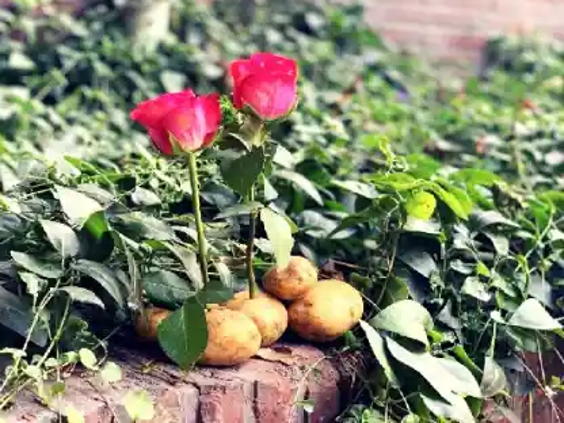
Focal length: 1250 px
Find the bigger object: the rose petal located at (159, 107) or the green leaf located at (437, 372). Answer: The green leaf.
How wide must the gripper open to fit around the rose stem located at (198, 216)? (Unit: centimetres) Answer: About 0.4 centimetres.
Determine the physical width of the potato located at (326, 311). (Unit: centimetres) Answer: About 4.7 centimetres.
What does the red rose located at (179, 121) measure lengthwise? (Unit: centimetres) Answer: About 6.5 centimetres.
